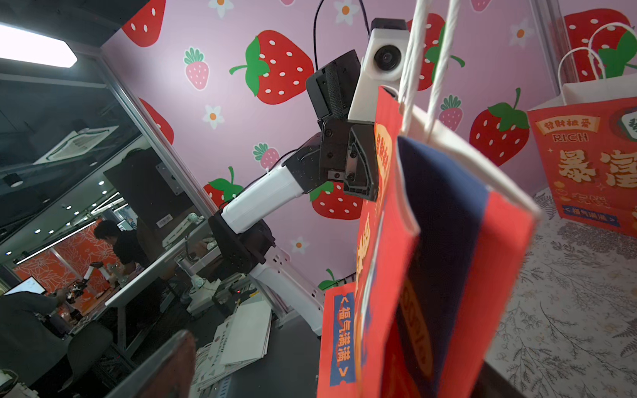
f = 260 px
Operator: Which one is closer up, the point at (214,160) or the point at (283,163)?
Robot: the point at (283,163)
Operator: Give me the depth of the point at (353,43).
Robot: 68.1 cm
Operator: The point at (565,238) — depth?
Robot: 58.7 cm
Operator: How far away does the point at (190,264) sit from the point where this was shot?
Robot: 90.3 cm
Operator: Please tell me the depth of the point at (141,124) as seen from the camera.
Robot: 71.7 cm
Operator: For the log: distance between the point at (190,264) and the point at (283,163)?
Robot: 68.7 cm
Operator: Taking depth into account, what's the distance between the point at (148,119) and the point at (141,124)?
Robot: 2.3 cm
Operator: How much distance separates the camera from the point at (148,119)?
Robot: 72.5 cm
